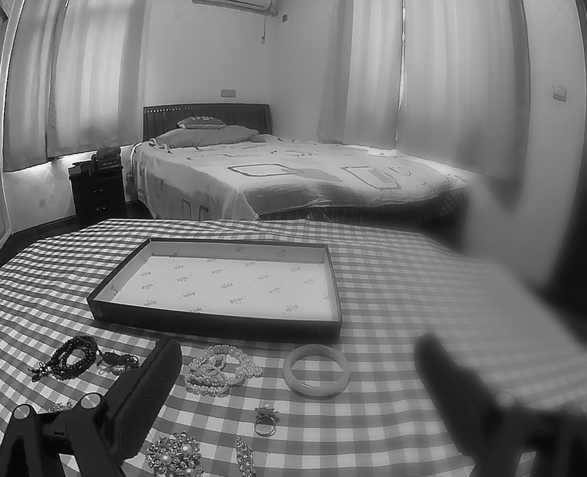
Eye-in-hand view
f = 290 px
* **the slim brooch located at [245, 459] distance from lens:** 0.18 meters
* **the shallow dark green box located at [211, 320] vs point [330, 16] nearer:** The shallow dark green box located at [211, 320]
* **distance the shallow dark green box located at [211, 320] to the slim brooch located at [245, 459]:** 0.16 meters
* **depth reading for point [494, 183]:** 1.39 meters
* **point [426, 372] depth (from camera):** 0.09 meters
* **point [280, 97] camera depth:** 2.83 meters
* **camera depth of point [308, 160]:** 1.36 meters
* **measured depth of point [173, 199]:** 1.20 meters
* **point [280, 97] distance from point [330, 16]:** 1.05 meters
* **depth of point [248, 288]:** 0.42 meters
